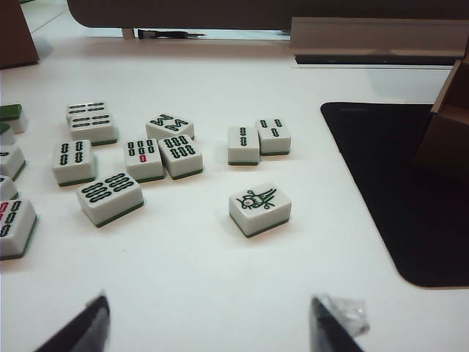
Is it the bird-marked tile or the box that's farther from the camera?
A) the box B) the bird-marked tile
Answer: A) the box
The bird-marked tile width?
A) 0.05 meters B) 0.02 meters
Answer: A) 0.05 meters
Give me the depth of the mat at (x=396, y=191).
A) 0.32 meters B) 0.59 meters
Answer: A) 0.32 meters
